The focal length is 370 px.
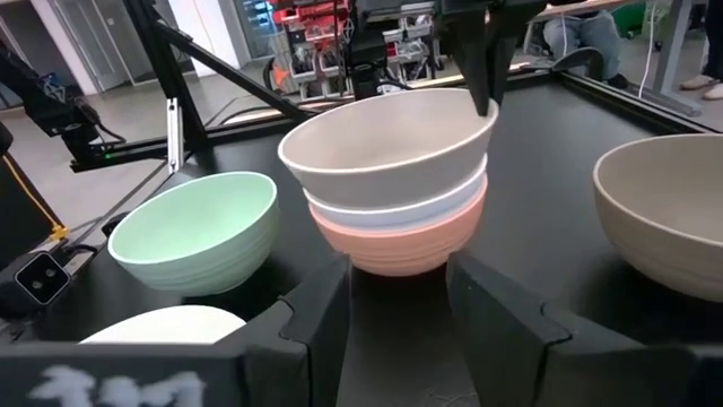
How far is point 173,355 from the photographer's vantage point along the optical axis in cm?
3.4

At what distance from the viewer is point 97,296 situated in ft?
1.102

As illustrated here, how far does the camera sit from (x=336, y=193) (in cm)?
23.7

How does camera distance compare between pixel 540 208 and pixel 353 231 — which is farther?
pixel 540 208

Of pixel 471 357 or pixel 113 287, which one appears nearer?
pixel 471 357

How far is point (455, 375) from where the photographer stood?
21.5cm

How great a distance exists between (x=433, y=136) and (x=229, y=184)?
0.209 metres

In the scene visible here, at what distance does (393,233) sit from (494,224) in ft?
0.435

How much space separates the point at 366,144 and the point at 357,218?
12.7 centimetres

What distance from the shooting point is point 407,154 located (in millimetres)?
353

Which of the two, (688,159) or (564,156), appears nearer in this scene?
(688,159)

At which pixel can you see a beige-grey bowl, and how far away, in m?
(389,143), 0.355 m

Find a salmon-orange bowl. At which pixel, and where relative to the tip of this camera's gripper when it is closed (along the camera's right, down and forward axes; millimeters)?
(394, 244), offset (13, 9, 138)

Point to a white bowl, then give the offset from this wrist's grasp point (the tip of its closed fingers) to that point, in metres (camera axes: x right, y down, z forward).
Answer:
[394, 214], offset (0.012, -0.012, 0.128)

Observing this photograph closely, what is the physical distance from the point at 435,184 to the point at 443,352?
10.6 cm

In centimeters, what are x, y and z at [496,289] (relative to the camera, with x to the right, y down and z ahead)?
(2.9, 1.8, 7.7)

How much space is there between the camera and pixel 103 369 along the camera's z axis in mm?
34

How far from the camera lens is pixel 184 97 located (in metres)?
0.620

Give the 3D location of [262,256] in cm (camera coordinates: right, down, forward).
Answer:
(-8.3, 4.4, 30.8)

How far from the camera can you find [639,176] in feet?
0.965
